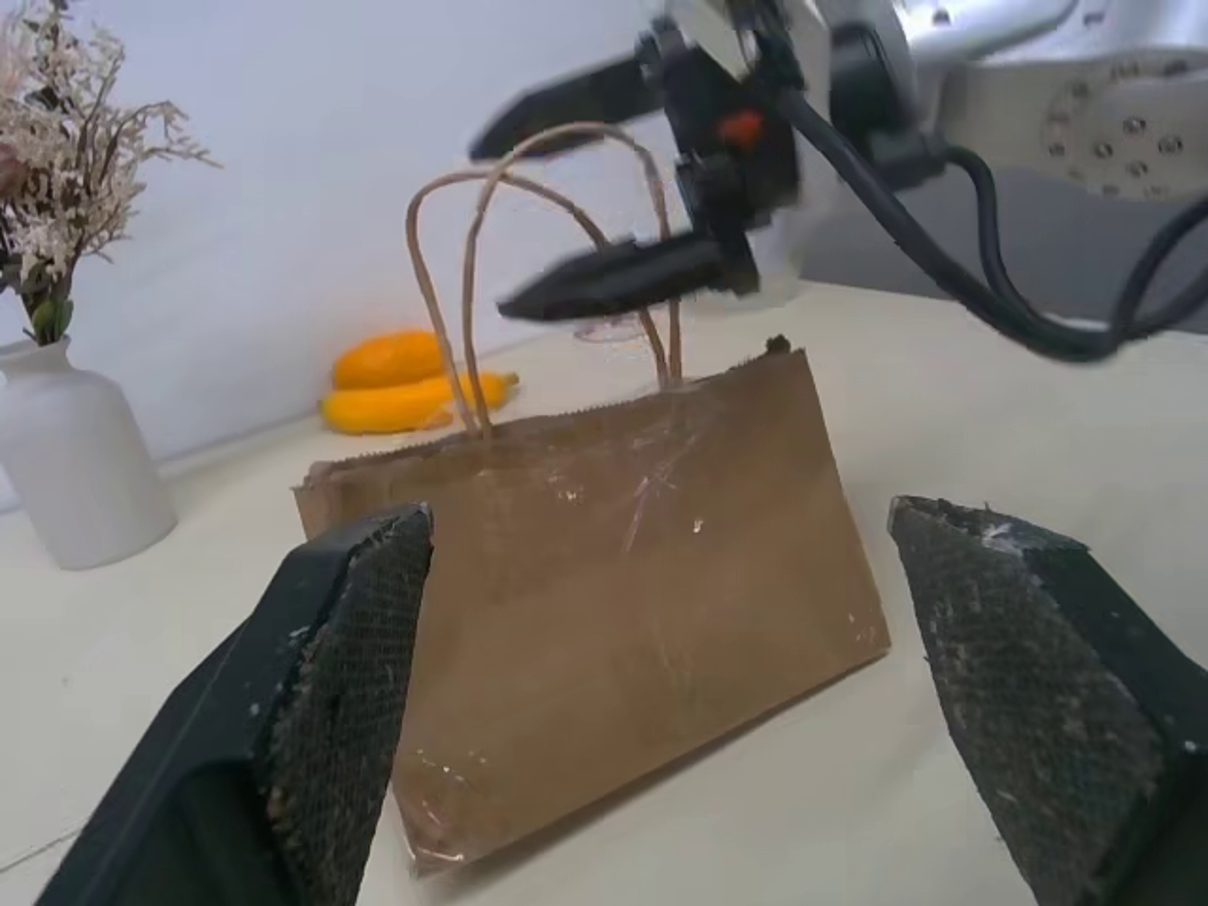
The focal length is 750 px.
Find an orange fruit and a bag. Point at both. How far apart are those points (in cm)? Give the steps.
Orange fruit: pixel (406, 376), depth ≈ 67.9 cm
Bag: pixel (625, 567), depth ≈ 25.6 cm
Offset across the image ≈ 21.6 cm
Depth offset = 67.9 - 25.6 = 42.3 cm
Total distance = sqrt(offset across the image^2 + depth offset^2) = sqrt(21.6^2 + 42.3^2) = 47.5 cm
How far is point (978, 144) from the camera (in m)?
0.248
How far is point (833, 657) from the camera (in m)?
0.287
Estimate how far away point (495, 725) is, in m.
0.234
